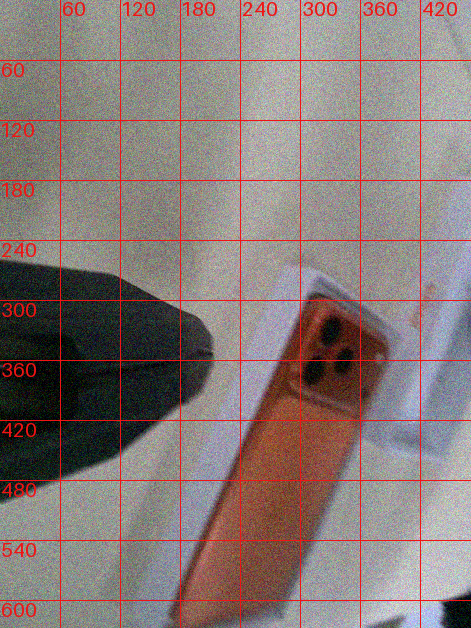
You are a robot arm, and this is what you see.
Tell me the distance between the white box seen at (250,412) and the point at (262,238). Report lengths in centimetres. 6.2
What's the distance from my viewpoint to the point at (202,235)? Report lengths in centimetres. 12.2
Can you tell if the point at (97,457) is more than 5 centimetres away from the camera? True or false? True
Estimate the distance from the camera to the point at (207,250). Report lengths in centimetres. 12.5
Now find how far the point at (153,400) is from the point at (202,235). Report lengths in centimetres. 6.7
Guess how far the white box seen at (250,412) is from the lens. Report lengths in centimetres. 13.7
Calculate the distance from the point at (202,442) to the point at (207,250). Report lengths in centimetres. 7.1
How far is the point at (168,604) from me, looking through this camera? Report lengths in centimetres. 13.7
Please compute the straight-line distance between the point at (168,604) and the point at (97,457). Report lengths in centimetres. 11.2
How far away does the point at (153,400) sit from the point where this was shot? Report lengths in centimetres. 6.8
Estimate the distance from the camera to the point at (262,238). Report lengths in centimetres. 13.8
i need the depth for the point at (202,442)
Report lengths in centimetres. 14.4
